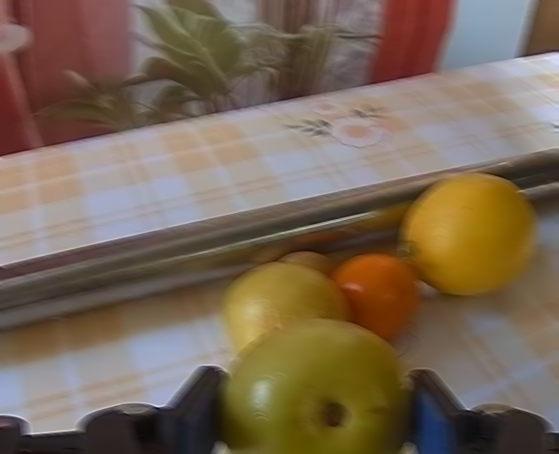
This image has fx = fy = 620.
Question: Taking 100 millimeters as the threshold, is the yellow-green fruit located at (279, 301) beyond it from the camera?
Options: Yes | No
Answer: Yes

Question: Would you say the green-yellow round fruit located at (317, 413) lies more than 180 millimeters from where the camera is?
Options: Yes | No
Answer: No

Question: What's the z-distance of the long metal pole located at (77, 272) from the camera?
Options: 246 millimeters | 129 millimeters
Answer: 246 millimeters

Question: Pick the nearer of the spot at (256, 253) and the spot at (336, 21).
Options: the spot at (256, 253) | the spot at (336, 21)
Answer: the spot at (256, 253)

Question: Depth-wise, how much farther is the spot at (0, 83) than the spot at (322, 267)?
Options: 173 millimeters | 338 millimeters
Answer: 338 millimeters

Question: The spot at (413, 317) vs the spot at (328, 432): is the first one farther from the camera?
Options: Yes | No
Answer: Yes

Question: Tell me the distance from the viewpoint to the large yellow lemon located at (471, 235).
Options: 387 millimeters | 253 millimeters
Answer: 253 millimeters

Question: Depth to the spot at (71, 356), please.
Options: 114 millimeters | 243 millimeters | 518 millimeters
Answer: 243 millimeters

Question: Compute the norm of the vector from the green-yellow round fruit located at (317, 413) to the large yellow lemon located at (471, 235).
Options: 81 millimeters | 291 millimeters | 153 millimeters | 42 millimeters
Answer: 153 millimeters

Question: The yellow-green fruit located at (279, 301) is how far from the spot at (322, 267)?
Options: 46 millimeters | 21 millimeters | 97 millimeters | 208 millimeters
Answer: 46 millimeters

